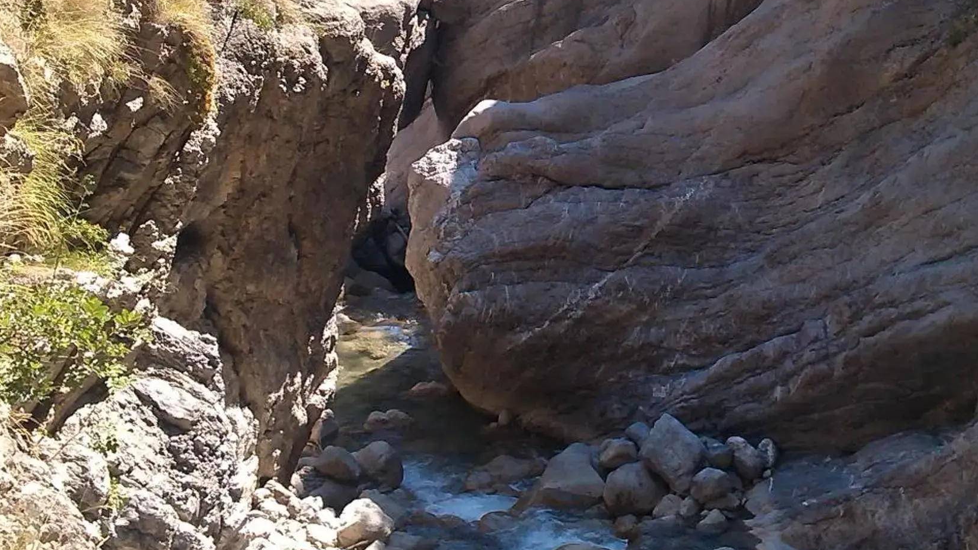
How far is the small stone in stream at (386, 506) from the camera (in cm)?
1063.3
